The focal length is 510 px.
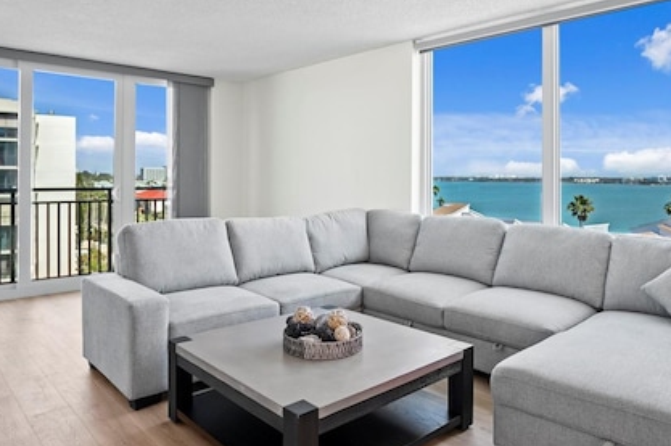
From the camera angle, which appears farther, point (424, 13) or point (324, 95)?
point (324, 95)

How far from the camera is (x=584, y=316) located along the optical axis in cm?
280

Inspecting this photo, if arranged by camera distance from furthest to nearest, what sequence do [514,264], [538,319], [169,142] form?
[169,142] > [514,264] > [538,319]

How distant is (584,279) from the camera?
3006 millimetres

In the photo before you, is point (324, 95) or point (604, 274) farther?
point (324, 95)

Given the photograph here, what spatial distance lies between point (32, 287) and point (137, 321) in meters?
3.19

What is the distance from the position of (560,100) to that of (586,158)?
47cm

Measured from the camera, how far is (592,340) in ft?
7.47

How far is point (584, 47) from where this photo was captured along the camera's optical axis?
358 centimetres

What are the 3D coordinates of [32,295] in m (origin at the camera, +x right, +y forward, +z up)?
(-2.90, 5.19, -0.68)

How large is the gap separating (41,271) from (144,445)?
13.1ft

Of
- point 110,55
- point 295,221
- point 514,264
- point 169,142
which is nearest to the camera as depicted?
point 514,264

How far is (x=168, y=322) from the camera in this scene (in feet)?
9.09

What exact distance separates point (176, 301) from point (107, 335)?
1.25 ft

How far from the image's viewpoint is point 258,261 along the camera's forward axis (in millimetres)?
3713

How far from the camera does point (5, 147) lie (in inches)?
197

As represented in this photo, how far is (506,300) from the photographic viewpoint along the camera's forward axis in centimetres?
300

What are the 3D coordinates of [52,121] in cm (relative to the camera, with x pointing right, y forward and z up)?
(-284, 525, 104)

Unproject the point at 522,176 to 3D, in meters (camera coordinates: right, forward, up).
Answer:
(1.51, 4.03, 0.38)

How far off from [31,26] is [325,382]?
3.80 metres

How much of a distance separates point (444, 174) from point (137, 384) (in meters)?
3.04

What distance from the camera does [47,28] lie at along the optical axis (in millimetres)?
4108

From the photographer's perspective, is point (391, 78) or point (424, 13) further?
point (391, 78)
